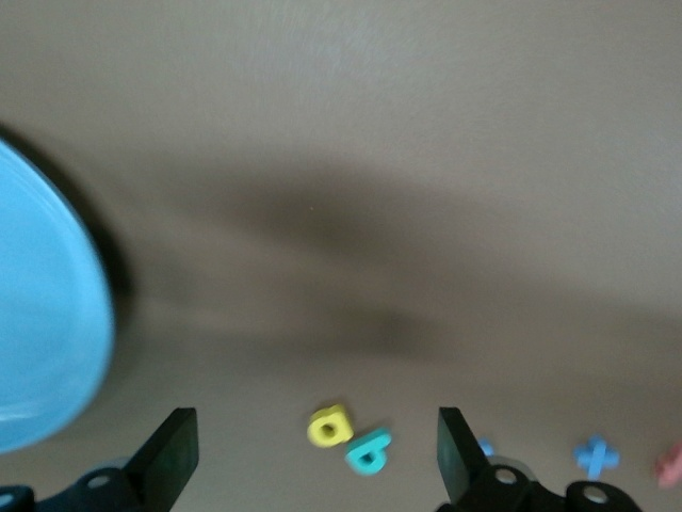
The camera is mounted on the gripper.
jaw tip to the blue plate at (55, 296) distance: 0.16m.
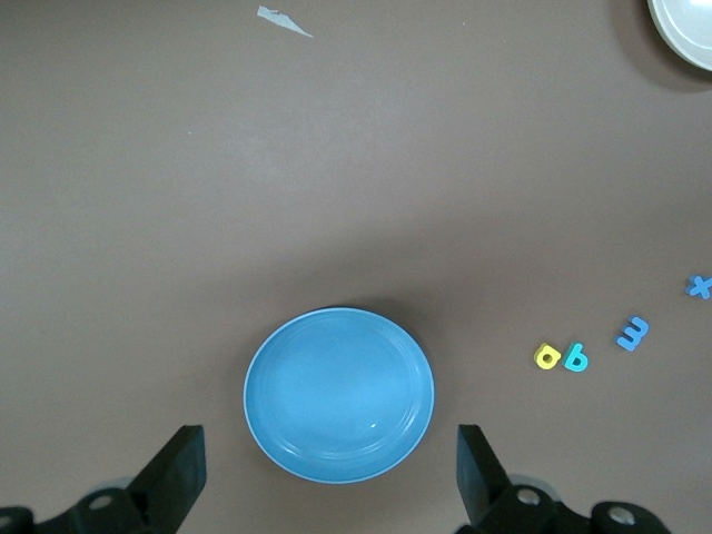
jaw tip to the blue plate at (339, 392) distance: 0.31m.
